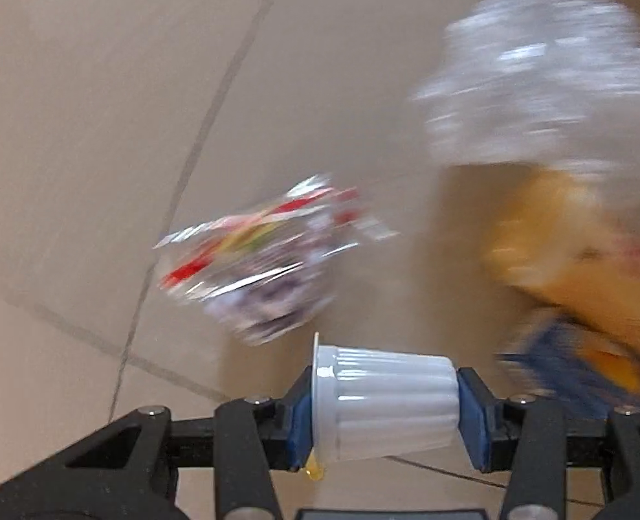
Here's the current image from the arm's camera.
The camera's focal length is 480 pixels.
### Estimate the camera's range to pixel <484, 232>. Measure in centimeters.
30.9

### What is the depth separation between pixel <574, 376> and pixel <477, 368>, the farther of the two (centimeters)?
5.3

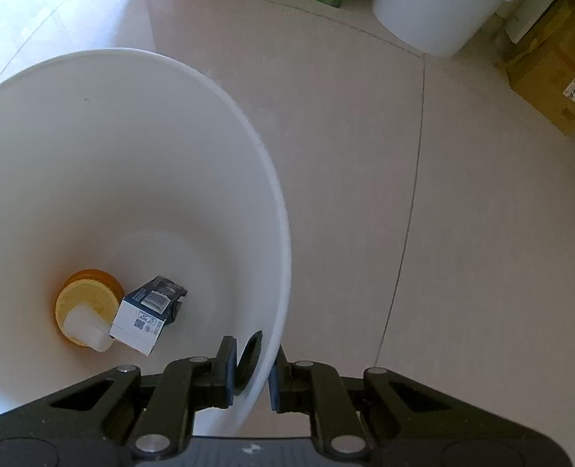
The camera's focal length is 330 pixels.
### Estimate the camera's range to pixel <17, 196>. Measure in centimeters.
18.5

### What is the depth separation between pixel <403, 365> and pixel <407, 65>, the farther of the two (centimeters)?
14.5

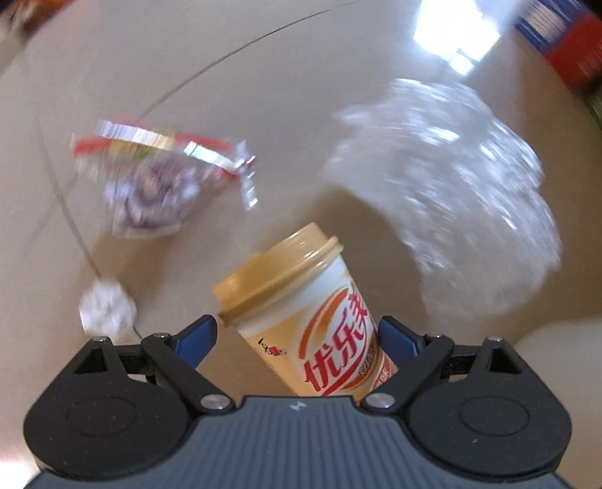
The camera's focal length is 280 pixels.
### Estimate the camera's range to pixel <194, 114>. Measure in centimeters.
22.5

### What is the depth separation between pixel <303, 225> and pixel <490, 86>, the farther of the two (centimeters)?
4.0

